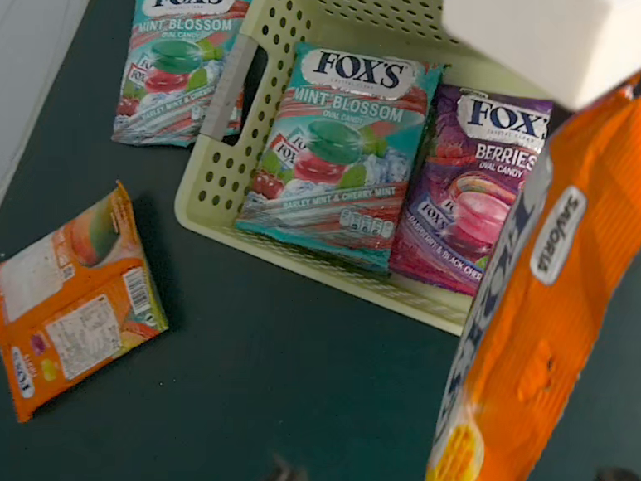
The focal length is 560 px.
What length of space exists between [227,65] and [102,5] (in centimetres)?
21.2

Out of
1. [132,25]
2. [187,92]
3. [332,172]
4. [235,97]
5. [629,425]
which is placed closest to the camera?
[629,425]

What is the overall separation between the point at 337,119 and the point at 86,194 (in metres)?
0.26

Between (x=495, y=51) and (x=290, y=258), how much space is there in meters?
0.33

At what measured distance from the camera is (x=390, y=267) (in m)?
0.40

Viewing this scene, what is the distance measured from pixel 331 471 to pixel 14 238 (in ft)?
1.20

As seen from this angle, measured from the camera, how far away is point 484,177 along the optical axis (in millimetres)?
372

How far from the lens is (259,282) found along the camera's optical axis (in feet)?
1.53

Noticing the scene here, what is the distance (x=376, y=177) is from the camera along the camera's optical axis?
1.323 ft

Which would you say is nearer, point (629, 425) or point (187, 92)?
point (629, 425)

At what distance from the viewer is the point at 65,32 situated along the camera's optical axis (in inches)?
23.72

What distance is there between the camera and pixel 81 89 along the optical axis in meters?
0.58

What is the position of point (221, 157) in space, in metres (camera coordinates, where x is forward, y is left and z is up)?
(0.454, 0.070, 0.062)

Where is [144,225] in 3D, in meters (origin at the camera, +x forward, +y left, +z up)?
(0.524, 0.141, 0.015)

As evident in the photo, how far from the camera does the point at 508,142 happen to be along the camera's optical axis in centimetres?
36.7

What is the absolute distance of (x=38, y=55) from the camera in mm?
593

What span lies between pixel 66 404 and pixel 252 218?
22.3cm

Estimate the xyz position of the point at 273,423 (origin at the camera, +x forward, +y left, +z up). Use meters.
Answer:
(0.447, 0.029, -0.125)

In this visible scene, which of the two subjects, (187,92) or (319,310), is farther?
(187,92)

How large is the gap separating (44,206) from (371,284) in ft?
1.12

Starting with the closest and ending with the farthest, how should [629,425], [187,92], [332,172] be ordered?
[629,425], [332,172], [187,92]

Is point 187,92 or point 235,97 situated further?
point 187,92

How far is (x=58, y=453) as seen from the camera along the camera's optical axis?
533 mm
